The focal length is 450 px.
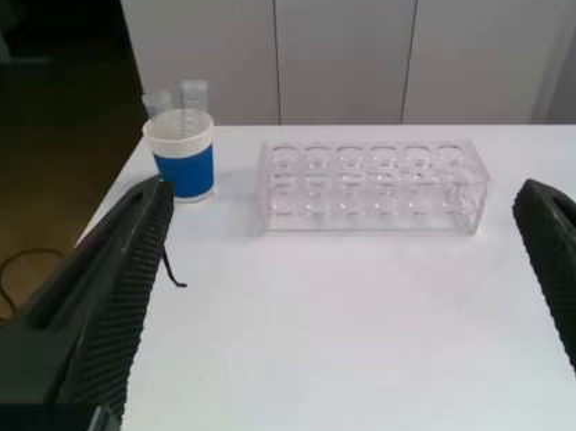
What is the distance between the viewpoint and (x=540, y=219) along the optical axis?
0.349 feet

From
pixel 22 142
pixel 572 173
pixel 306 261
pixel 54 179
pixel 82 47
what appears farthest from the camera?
pixel 82 47

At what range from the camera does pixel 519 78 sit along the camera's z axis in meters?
1.104

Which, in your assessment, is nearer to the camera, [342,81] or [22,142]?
[342,81]

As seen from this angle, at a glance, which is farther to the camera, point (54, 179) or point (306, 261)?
point (54, 179)

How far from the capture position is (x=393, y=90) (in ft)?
4.561

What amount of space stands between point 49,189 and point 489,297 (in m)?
1.889

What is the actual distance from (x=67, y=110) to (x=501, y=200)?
7.973 ft

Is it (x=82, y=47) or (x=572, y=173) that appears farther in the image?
(x=82, y=47)

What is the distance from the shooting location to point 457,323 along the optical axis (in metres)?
0.396

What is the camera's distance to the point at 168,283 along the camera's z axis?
17.58 inches

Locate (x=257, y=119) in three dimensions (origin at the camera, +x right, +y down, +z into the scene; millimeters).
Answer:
(-96, -306, 1434)

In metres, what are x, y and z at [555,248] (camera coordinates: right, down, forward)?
(0.060, 0.007, 0.099)

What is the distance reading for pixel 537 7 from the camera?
100.2cm

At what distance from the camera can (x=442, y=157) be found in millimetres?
482

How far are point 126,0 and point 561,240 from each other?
1231mm

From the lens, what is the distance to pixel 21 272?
4.986 feet

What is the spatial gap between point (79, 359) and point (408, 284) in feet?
1.287

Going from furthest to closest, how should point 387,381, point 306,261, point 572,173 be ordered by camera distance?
1. point 572,173
2. point 306,261
3. point 387,381

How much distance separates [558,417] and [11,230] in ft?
6.012

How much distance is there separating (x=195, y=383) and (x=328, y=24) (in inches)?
44.89

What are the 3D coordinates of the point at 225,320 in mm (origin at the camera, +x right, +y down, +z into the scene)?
(-56, 95, 410)

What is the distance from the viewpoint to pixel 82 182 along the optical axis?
190.7 cm
